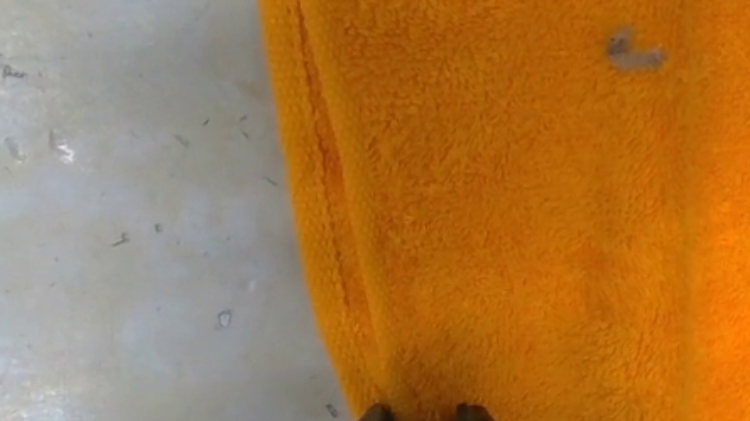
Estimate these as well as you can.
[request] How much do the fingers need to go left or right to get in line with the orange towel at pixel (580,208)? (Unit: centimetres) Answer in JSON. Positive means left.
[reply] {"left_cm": -3.0}
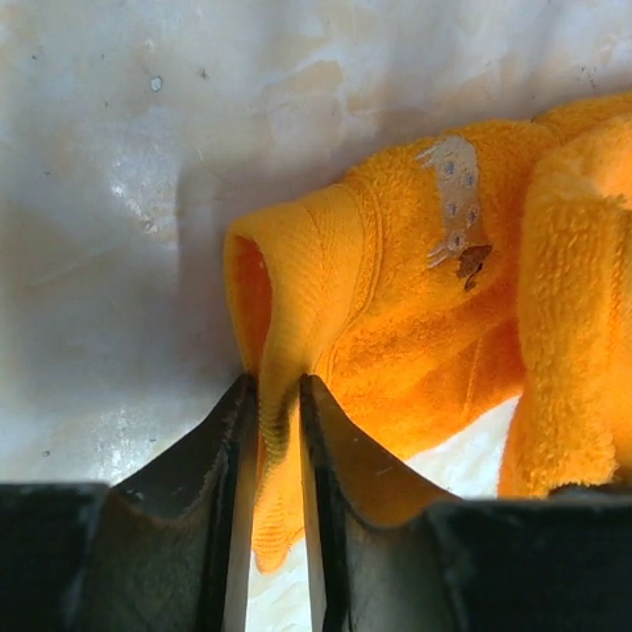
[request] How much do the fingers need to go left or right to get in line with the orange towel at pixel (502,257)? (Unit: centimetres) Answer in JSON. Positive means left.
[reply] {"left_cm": -6.4}
